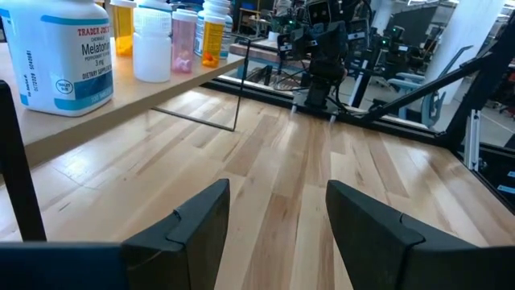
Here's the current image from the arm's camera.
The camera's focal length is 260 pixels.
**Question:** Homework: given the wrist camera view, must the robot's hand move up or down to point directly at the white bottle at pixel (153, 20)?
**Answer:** up

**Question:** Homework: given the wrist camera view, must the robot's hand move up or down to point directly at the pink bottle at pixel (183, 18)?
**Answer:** up

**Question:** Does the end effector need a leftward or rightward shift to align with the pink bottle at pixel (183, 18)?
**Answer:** left

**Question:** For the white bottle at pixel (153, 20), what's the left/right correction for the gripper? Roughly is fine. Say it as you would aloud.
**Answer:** ten centimetres left

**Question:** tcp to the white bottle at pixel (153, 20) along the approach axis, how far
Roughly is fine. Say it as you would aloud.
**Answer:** fifteen centimetres

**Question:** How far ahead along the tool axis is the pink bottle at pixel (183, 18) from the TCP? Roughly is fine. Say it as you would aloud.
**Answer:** twenty-one centimetres

